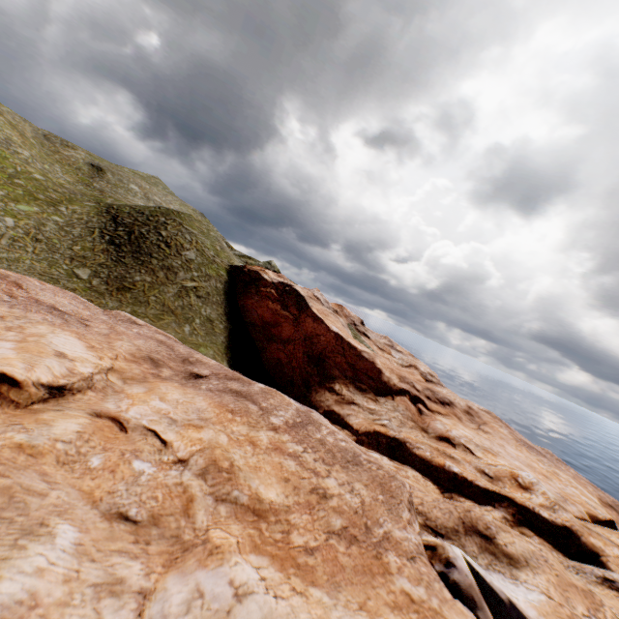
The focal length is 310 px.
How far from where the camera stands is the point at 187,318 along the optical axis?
29578mm

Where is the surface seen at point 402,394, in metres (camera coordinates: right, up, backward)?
(10.48, -9.50, -34.75)

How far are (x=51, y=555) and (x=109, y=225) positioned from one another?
106ft

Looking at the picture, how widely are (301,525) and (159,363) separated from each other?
12.8 metres

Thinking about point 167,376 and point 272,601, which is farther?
point 167,376

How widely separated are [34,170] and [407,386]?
52.0 m

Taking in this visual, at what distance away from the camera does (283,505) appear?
43.0 feet

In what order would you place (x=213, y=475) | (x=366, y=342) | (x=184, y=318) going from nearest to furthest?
(x=213, y=475) → (x=184, y=318) → (x=366, y=342)

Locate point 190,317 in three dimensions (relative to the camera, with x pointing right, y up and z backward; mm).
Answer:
(-11548, -795, -29922)

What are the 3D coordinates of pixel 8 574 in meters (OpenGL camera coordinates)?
(-7.24, -6.38, -7.44)

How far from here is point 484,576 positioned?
12.4 meters

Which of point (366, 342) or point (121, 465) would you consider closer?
point (121, 465)

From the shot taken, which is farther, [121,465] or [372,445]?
[372,445]

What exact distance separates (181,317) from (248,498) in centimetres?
2012

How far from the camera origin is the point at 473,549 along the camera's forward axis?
14992 millimetres

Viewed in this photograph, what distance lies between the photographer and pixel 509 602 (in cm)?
1188

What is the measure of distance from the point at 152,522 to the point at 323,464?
319 inches

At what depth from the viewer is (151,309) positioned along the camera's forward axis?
27438 mm

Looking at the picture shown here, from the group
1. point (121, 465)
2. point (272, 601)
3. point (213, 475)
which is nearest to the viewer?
point (272, 601)

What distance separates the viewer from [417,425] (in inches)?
1275

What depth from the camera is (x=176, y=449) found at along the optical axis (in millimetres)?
14141

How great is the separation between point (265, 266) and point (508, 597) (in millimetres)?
54871

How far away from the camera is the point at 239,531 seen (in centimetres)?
1138
